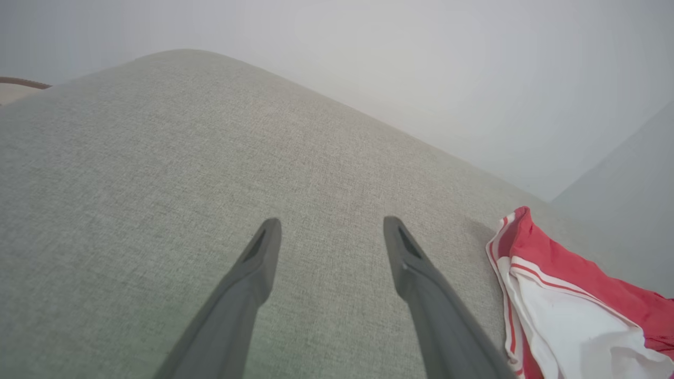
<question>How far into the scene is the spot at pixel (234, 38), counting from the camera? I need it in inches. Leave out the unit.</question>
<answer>23.3</answer>
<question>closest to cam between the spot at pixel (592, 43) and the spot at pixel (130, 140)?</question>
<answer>spot at pixel (130, 140)</answer>
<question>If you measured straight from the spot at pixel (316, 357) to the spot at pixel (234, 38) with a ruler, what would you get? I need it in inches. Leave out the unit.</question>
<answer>26.8</answer>
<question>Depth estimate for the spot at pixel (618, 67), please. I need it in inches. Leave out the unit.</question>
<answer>20.8</answer>
